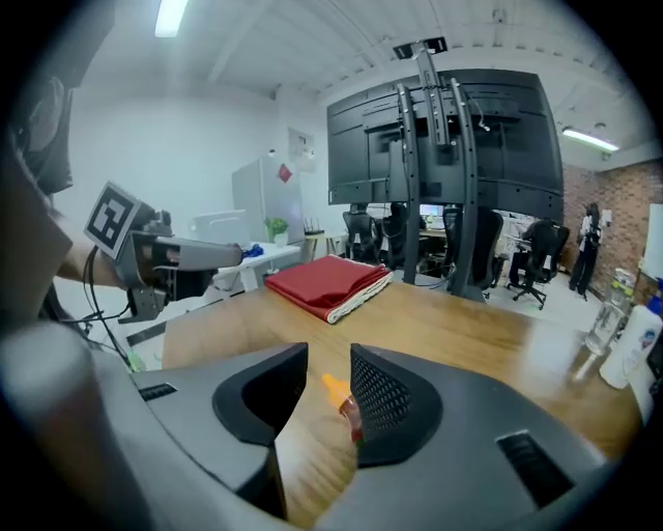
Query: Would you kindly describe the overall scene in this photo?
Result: This is a wide-angle view from a gripper over a work surface in a bright indoor workspace, with folded fabric and several bottles on it. Behind it are the back of a large screen on a stand, office chairs and desks. A person stands near a wall on the right.
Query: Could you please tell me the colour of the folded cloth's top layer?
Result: Dark red
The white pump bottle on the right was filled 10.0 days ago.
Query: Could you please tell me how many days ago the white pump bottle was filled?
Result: The white pump bottle was filled 10.0 days ago.
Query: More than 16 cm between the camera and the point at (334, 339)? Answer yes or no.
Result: Yes.
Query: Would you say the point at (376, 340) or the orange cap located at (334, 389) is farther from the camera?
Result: The point at (376, 340).
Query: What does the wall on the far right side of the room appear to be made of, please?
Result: Brick
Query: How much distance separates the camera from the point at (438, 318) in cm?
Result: 27.8 cm.
